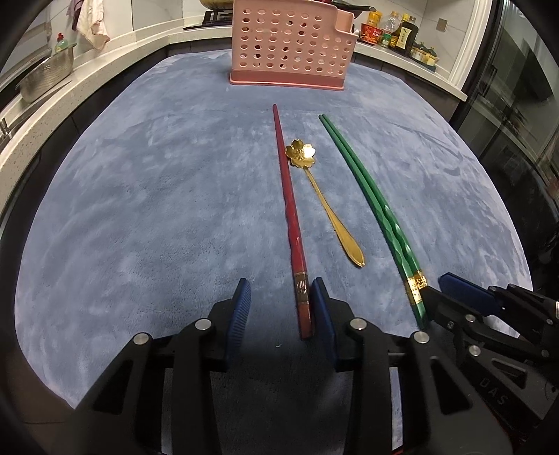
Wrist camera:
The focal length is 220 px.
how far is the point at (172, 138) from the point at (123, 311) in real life Approx. 167 mm
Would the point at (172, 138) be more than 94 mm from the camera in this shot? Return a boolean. True
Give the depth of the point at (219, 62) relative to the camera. Approx. 327 mm
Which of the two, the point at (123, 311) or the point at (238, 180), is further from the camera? The point at (238, 180)
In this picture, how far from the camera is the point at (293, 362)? Approx. 102 mm
